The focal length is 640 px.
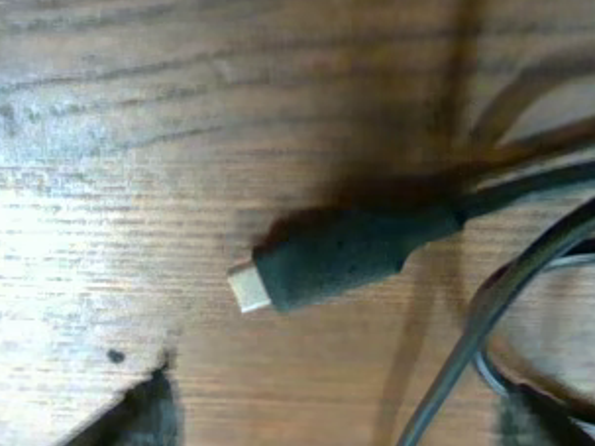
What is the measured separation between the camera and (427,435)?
140 mm

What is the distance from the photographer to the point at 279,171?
103 millimetres

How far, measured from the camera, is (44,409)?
6.19 inches

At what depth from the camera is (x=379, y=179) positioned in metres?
0.100

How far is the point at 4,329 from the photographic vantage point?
140 mm

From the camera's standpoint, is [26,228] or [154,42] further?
[26,228]

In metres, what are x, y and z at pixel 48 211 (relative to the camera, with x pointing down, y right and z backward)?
(-0.002, -0.044, -0.117)

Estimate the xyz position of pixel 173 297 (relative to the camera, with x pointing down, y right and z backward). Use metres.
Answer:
(0.014, -0.023, -0.126)

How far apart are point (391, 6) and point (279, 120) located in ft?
0.080

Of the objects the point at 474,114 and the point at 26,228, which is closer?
the point at 474,114

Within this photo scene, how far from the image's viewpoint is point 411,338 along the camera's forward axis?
12.2 centimetres

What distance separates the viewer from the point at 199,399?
0.145m

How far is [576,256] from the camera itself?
10.2 cm

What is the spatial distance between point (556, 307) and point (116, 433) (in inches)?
2.98

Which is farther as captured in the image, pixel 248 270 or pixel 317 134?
pixel 248 270

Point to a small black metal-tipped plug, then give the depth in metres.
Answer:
(338,256), 0.107 metres

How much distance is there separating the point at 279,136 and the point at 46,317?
0.069m

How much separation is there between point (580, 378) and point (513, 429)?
1.49 inches
